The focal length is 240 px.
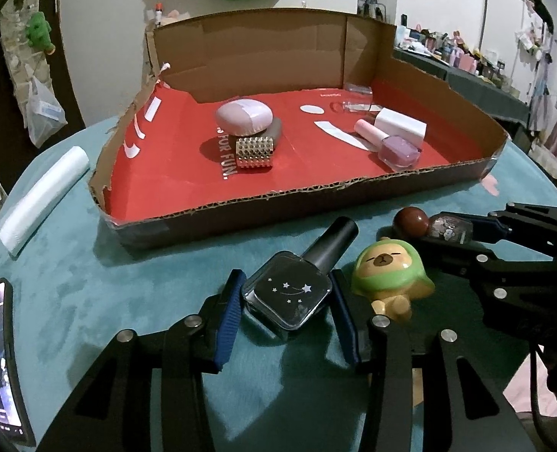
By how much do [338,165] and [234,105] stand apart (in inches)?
4.18

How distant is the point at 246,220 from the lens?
0.14 metres

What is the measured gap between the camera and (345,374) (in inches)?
3.86

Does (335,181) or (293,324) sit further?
(335,181)

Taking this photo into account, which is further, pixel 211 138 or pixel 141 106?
pixel 211 138

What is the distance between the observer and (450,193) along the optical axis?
18.2cm

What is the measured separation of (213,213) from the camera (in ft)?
0.40

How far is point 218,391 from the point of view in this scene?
93mm

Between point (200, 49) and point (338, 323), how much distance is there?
1.129ft

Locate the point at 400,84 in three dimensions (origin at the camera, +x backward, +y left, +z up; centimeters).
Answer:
(-27.9, -18.7, 21.6)

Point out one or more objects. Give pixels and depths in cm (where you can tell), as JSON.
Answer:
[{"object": "white roll", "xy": [43, 198]}, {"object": "studded silver cylinder", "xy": [254, 152], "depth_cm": 18.4}, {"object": "pink egg-shaped case", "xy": [244, 115], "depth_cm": 17.7}, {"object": "red-lined cardboard tray", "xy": [287, 209], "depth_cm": 13.9}, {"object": "white charger", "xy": [400, 124], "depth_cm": 21.1}, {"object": "capybara toy", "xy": [390, 277], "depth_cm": 10.0}]

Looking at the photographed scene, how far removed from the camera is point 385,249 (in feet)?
0.37

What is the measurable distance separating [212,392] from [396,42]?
5.325 feet

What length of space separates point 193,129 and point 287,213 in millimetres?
176

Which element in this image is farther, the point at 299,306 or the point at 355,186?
the point at 355,186

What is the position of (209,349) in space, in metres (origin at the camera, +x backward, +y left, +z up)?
(-0.070, 0.023, -0.042)

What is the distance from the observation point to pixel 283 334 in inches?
3.91

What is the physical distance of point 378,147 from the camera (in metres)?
0.21
